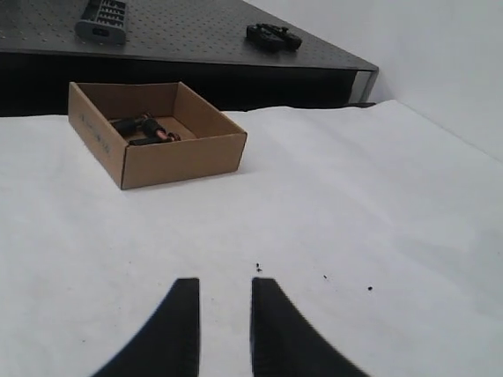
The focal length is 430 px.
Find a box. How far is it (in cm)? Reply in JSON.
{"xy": [178, 160], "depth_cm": 43.4}
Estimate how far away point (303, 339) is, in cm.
8.4
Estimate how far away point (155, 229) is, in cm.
38.4
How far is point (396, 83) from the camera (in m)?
0.869
